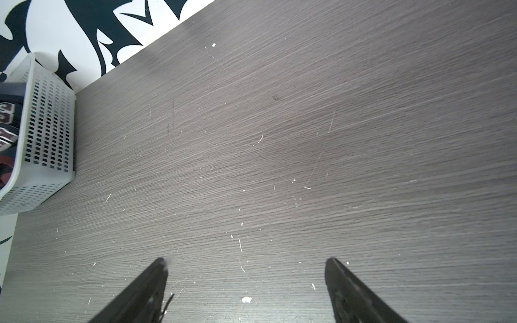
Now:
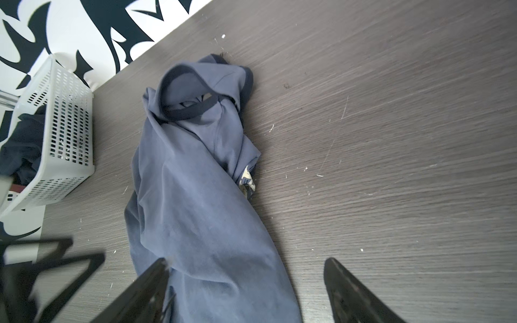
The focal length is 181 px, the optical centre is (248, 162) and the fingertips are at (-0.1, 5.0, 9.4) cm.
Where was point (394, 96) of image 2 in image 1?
[377, 112]
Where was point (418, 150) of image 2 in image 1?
[400, 166]
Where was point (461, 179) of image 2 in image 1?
[438, 195]
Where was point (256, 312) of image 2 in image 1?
out of view
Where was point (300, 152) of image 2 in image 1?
[288, 164]
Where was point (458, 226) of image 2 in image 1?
[436, 240]
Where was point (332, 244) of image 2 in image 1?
[319, 257]
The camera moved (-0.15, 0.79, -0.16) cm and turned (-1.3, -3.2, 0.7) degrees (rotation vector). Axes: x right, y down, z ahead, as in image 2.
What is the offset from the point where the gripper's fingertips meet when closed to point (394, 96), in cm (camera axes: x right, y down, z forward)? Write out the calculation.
Same point in image 1: (377, 112)
Lens distortion: small
With the camera's turn undone = (377, 112) rotated by (1.3, 3.2, -0.7) degrees = (393, 104)
Parallax in y = 104 - 96 = 8 px, too small to triangulate
Estimated depth ≈ 19.4 cm
Right of the camera ≈ 15.7 cm
Down from the camera ≈ -6.7 cm
Offset = (right, down, depth) - fingertips = (15.7, -6.7, 19.4) - (-0.1, 5.0, 9.4) = (15.8, -11.7, 10.0) cm
Between the fingers? no
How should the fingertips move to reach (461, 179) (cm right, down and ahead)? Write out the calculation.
Same point in image 1: (438, 195)
Lens distortion: small, but non-square pixels can throw off triangulation
Estimated depth ≈ 15.8 cm
Right of the camera = (x - centre x) × depth / focal length = (461 - 248) × 15.8 / 181 = 18.6 cm
Down from the camera = (y - centre y) × depth / focal length = (179 - 162) × 15.8 / 181 = 1.5 cm
Offset = (right, down, depth) - fingertips = (18.6, 1.5, 15.8) - (-0.1, 5.0, 9.4) = (18.7, -3.5, 6.4) cm
Between the fingers? no
